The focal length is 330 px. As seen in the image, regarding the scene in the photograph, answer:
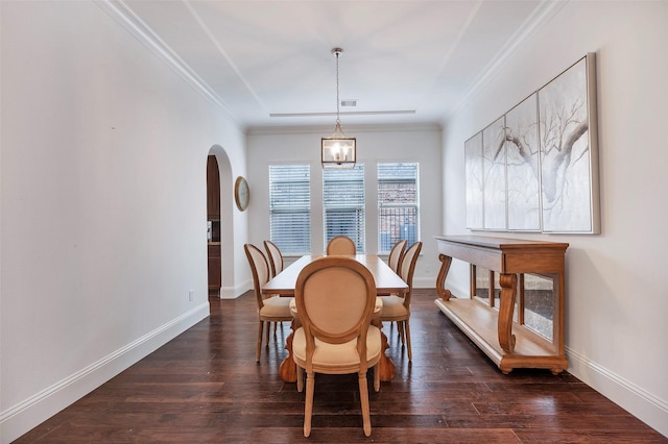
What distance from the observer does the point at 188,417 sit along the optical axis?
193cm

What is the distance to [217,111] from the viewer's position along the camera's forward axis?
4492 millimetres

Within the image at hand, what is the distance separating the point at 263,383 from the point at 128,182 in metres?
1.91

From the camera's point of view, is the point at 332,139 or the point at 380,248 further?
the point at 380,248

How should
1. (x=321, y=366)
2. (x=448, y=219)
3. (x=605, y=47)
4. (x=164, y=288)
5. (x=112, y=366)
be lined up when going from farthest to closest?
1. (x=448, y=219)
2. (x=164, y=288)
3. (x=112, y=366)
4. (x=605, y=47)
5. (x=321, y=366)

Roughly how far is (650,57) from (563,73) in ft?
2.09

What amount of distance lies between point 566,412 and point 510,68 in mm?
2968

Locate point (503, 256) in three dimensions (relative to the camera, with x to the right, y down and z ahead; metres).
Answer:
(1.22, 0.25, 2.34)

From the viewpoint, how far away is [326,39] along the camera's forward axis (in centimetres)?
295

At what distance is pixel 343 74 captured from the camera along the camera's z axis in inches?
144

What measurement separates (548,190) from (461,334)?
1.63 meters

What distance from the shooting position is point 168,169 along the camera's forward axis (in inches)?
128

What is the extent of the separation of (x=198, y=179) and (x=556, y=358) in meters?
3.89

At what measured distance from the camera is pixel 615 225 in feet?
6.56

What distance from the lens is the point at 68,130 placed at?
2.08 metres

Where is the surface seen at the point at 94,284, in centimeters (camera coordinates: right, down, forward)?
(-168, 44, 229)

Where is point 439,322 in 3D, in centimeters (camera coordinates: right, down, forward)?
(119, 113, 366)

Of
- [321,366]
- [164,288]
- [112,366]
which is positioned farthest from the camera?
[164,288]

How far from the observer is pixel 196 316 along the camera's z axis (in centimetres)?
380

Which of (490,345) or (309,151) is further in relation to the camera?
(309,151)

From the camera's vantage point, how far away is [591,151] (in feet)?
6.91

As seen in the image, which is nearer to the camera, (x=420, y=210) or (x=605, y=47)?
(x=605, y=47)

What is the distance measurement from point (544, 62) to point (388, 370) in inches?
108
